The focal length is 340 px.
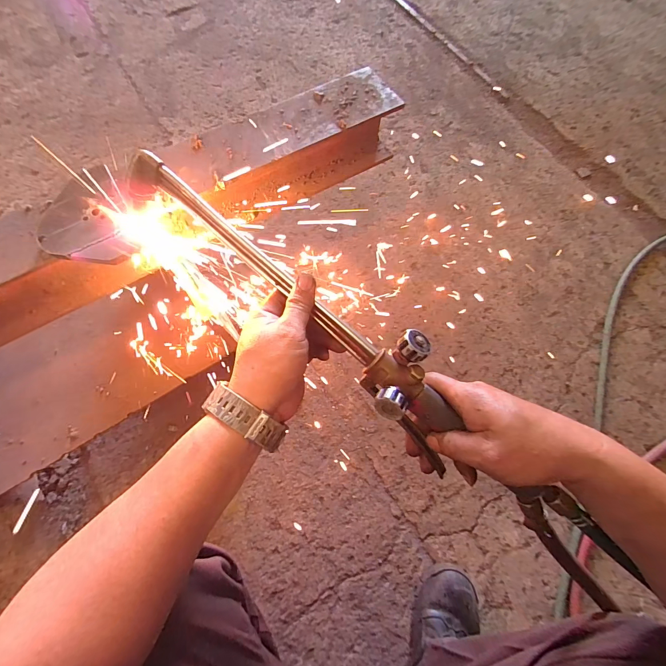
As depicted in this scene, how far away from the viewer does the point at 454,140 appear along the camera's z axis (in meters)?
0.989

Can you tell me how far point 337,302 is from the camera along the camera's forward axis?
80.8cm

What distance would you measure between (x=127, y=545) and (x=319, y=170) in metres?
0.535

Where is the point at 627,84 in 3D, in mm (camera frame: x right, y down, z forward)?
(953, -809, 1086)

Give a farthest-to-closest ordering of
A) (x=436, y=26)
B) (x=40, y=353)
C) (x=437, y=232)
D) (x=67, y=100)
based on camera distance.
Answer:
(x=436, y=26), (x=67, y=100), (x=437, y=232), (x=40, y=353)

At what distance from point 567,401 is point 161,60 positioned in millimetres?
1500

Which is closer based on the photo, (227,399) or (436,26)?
(227,399)

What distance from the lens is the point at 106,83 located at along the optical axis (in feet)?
3.225

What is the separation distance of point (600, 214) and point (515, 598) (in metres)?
0.936

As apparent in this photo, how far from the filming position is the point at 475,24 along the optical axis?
1.140 metres

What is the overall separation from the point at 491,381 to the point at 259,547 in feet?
1.912

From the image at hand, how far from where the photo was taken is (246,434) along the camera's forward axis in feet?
0.864

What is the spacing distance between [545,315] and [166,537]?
2.807 ft

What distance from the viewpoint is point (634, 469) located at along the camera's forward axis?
0.247 m

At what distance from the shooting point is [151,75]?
3.302 feet

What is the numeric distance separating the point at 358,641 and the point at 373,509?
0.671 feet

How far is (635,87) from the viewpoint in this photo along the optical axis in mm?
1082

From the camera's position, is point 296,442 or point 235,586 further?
point 296,442

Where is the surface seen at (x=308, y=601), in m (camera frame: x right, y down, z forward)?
(-0.045, 0.481, 0.625)

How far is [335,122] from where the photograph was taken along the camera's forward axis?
46.4 centimetres

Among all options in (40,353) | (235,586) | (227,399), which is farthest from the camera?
(40,353)

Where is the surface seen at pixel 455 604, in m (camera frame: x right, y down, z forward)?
(0.199, 0.445, 0.581)

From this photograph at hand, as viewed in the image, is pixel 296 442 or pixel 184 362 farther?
pixel 296 442
